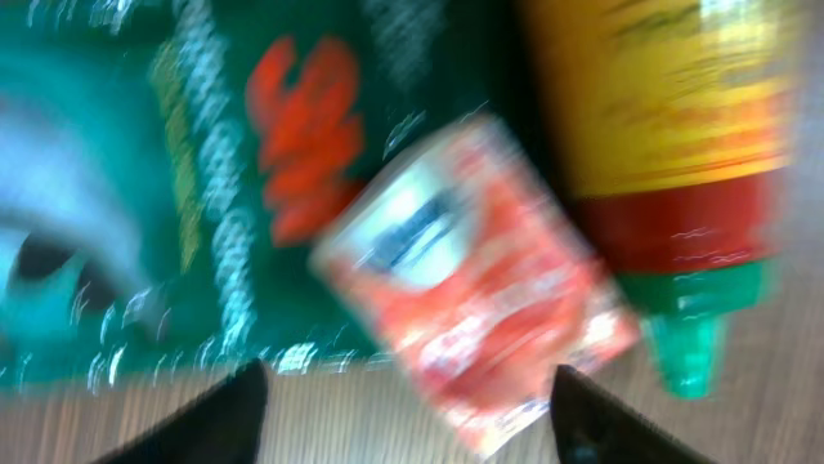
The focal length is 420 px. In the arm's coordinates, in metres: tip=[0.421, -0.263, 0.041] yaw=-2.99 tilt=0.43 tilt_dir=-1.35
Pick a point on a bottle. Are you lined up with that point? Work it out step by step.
Bottle: at (664, 72)
Going straight down, the gripper lands at: (409, 358)
Gap right in the picture ~ 0.057 m
Gap up in the picture ~ 0.071 m
Picture right, in the arm's axes = (cos(yaw), sin(yaw)) = (cos(-2.99), sin(-2.99)) = (-0.989, -0.151)
Picture up, in the arm's axes = (-sin(yaw), cos(yaw)) = (0.151, -0.989)
Move = gap right * picture right + gap up * picture up = 0.057 * (-0.989, -0.151) + 0.071 * (0.151, -0.989) = (-0.046, -0.079) m
Goal = tip + move = (0.421, -0.263) + (-0.046, -0.079) = (0.375, -0.342) m
Distance to move = sqrt((-0.046)**2 + (-0.079)**2) = 0.091 m
Lined up (within 0.02 m)? 0.091 >= 0.02, so no
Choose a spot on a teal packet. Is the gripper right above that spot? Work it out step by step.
Teal packet: at (207, 116)
Going straight down, the gripper lands at: (409, 358)
Gap right in the picture ~ -0.065 m
Gap up in the picture ~ 0.070 m
Picture right, in the arm's axes = (cos(yaw), sin(yaw)) = (cos(-2.99), sin(-2.99)) = (-0.989, -0.151)
Picture up, in the arm's axes = (-sin(yaw), cos(yaw)) = (0.151, -0.989)
Move = gap right * picture right + gap up * picture up = -0.065 * (-0.989, -0.151) + 0.070 * (0.151, -0.989) = (0.075, -0.059) m
Goal = tip + move = (0.421, -0.263) + (0.075, -0.059) = (0.496, -0.322) m
Distance to move = sqrt(0.075**2 + (-0.059)**2) = 0.095 m
Lined up (within 0.02 m)? 0.095 >= 0.02, so no
